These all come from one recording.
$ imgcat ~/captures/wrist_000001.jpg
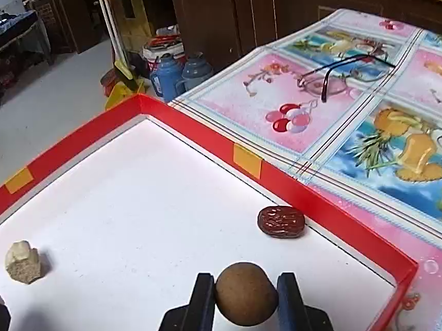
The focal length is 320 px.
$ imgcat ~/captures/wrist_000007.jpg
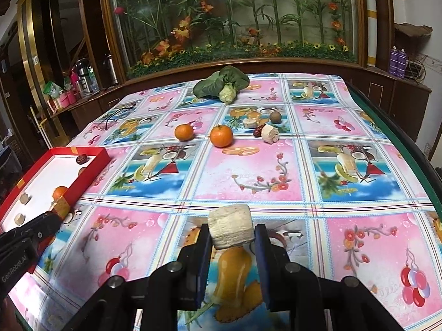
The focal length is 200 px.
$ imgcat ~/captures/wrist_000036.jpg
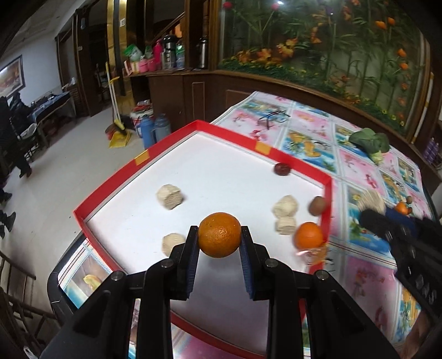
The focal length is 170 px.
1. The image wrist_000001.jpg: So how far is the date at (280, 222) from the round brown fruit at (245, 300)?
About 82 mm apart.
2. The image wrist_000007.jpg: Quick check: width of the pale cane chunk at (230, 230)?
I'd put it at 26 mm.
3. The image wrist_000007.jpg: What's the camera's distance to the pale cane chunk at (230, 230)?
113 mm, roughly.
